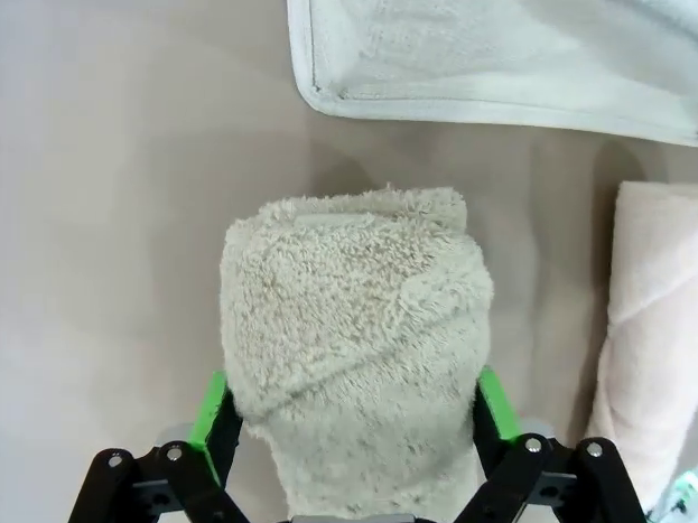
The distance from the camera to point [515, 259] comes out to 0.190 metres.
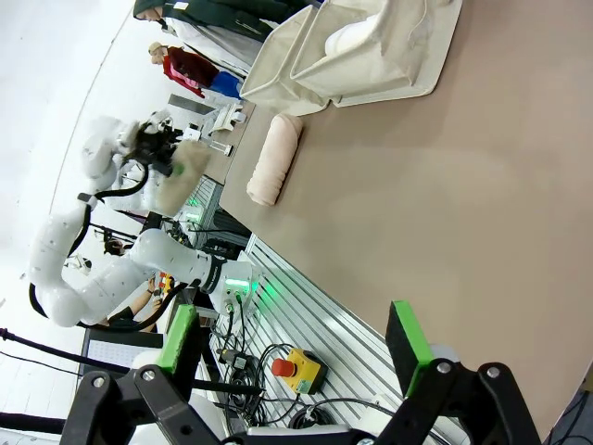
The distance from the camera to point [110, 359] comes out to 1.078 metres.
